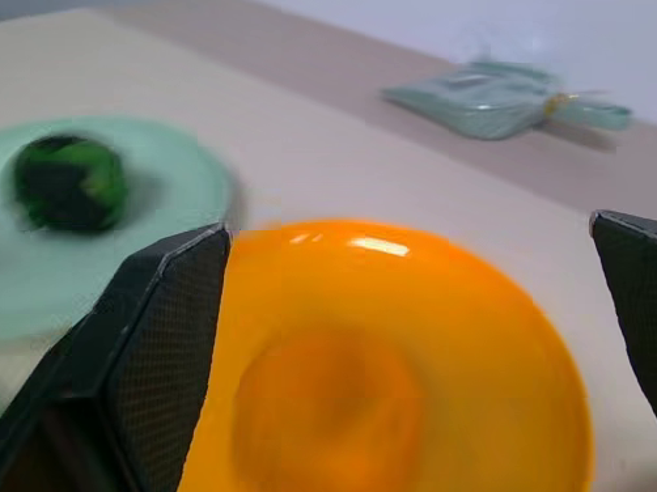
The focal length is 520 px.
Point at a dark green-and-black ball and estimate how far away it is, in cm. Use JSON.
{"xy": [70, 182], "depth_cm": 27.8}
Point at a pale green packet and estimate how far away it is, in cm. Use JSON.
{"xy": [488, 98], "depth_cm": 49.1}
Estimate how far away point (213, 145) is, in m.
0.401
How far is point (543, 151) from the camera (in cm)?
44.8
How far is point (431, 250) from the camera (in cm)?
29.5
